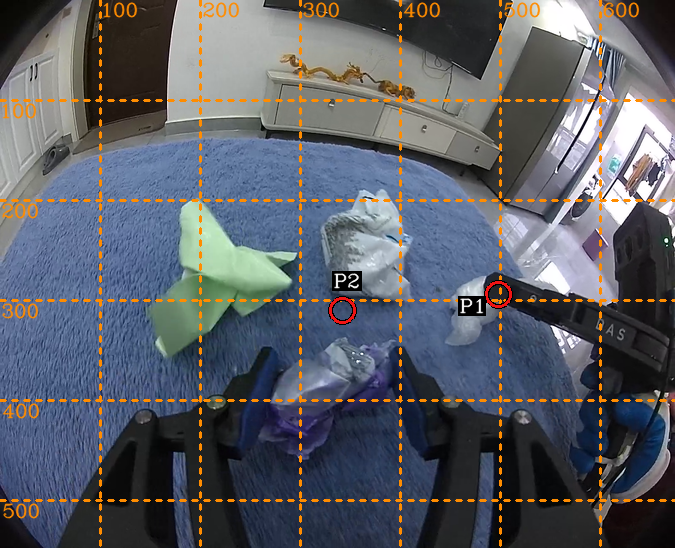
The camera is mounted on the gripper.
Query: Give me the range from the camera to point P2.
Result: I'd estimate 15.7 cm.
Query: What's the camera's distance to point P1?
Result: 14.7 cm from the camera.
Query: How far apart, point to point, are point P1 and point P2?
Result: About 10.5 cm.
